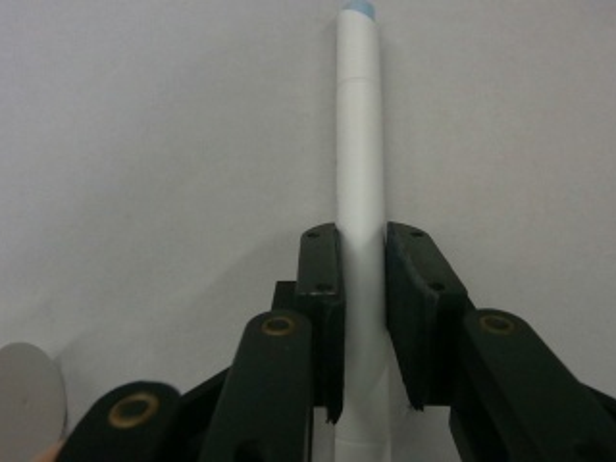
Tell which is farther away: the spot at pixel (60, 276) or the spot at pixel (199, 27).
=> spot at pixel (199, 27)
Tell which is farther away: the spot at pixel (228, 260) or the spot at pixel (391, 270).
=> spot at pixel (228, 260)
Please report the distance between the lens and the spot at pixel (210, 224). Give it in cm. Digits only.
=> 11.9
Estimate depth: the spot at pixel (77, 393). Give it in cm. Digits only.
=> 10.9
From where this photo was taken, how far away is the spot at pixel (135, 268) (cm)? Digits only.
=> 11.7
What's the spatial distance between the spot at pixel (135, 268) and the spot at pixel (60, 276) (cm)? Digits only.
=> 2.1
